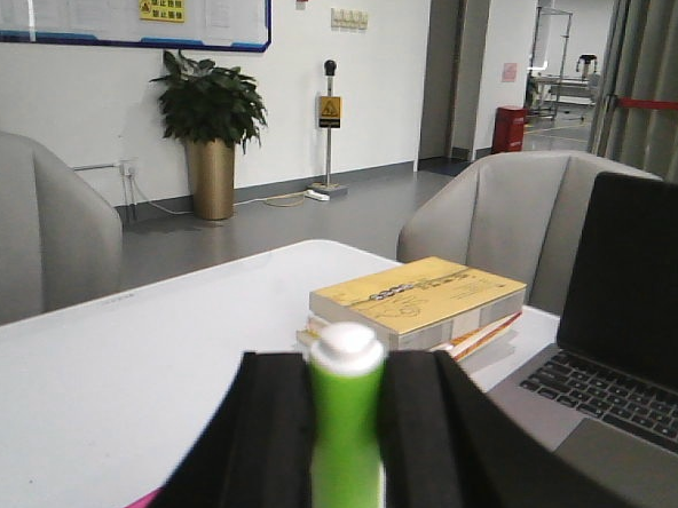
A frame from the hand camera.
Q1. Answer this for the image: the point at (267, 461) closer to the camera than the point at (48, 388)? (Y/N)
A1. Y.

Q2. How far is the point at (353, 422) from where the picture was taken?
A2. Seen from the camera, the point at (353, 422) lies at a depth of 10.8 cm.

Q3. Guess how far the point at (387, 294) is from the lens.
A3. The point at (387, 294) appears at a camera distance of 63.4 cm.

